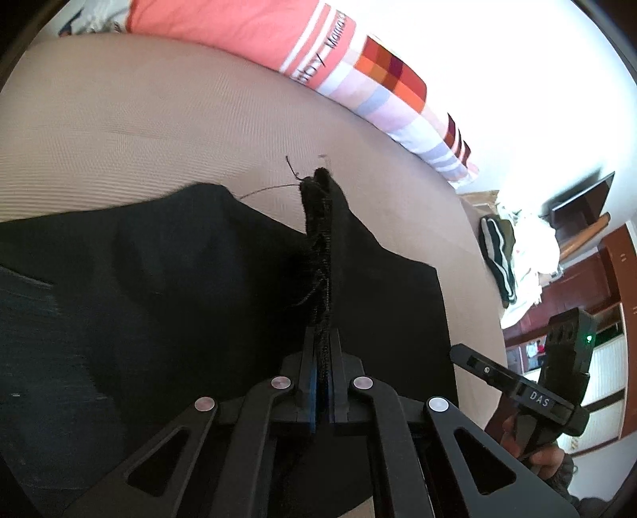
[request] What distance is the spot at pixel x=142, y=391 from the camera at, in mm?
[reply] 89mm
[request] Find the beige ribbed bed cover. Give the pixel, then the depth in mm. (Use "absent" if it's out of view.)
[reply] x=159, y=120, 152mm
